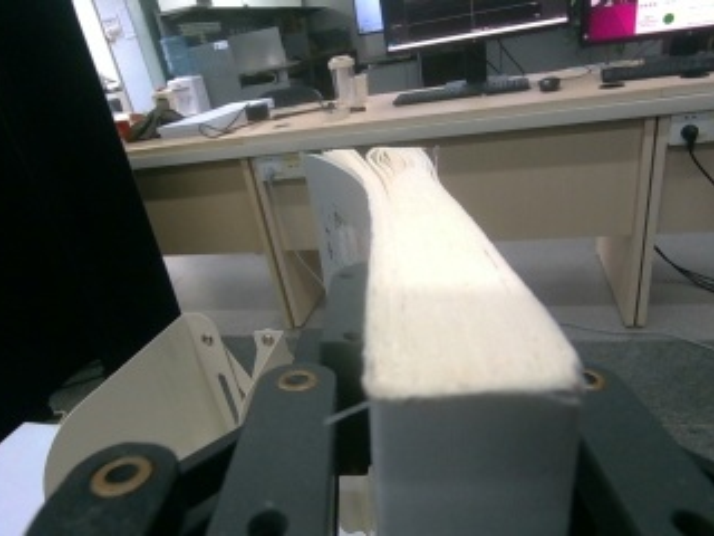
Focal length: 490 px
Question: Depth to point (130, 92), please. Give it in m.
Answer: 4.178

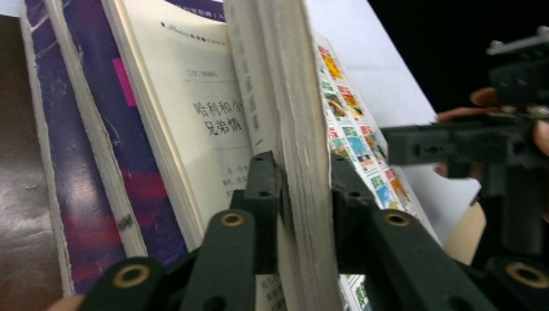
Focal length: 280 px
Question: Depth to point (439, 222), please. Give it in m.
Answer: 0.295

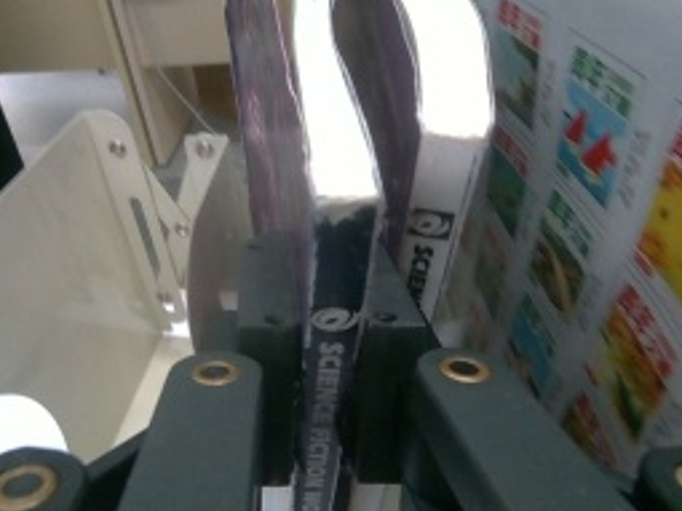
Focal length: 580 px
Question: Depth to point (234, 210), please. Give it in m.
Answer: 0.283

